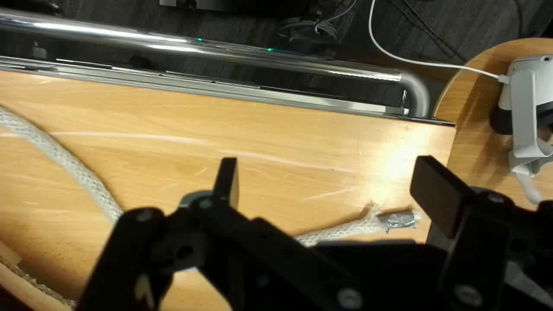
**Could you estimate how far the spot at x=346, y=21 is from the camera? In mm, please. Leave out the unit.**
1149

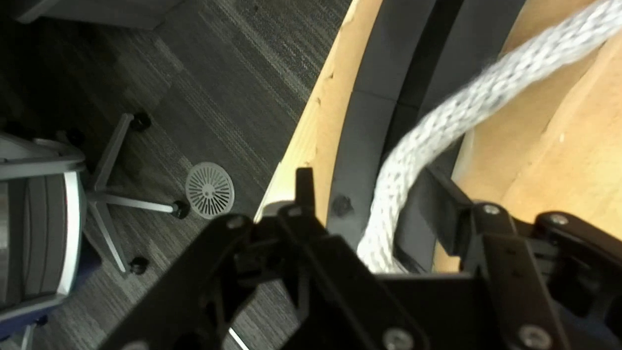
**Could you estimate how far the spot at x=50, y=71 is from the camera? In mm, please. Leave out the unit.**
1676

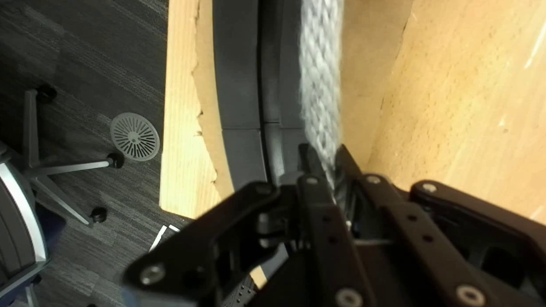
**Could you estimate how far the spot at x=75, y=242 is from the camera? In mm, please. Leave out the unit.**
1816

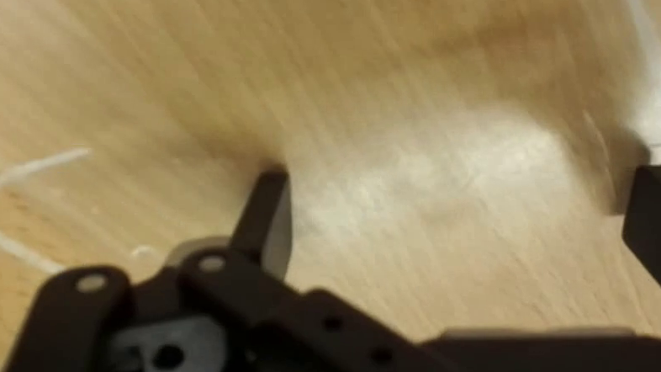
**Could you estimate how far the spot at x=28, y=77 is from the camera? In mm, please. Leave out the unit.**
133

